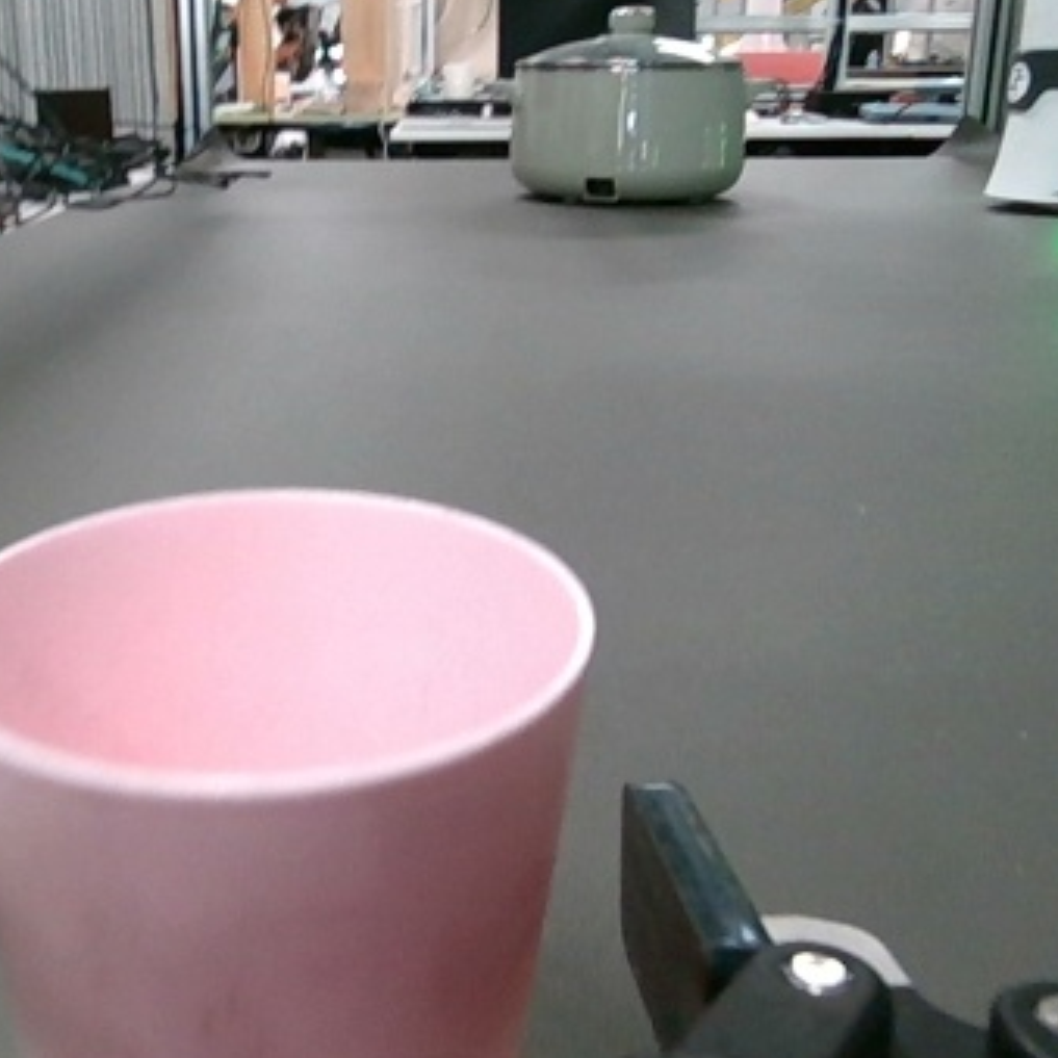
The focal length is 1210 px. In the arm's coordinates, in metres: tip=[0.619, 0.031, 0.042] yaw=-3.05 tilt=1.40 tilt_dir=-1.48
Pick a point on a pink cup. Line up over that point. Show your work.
Pink cup: pixel (251, 728)
Spot straight below the gripper: (286, 872)
Gap right in the picture ≈ -0.003 m
Gap up in the picture ≈ -0.001 m
Picture right, in the arm's axes = (cos(yaw), sin(yaw)) = (cos(-3.05), sin(-3.05)) = (-0.996, -0.091)
Picture up, in the arm's axes = (-sin(yaw), cos(yaw)) = (0.091, -0.996)
Move = gap right × picture right + gap up × picture up = -0.003 × (-0.996, -0.091) + (-0.001) × (0.091, -0.996) = (0.003, 0.001) m
Goal = tip + move = (0.619, 0.031) + (0.003, 0.001) = (0.622, 0.032) m
Distance to move = √(0.003² + 0.001²) = 0.003 m
Lined up before the move (within 0.02 m)? 0.003 < 0.02, so yes
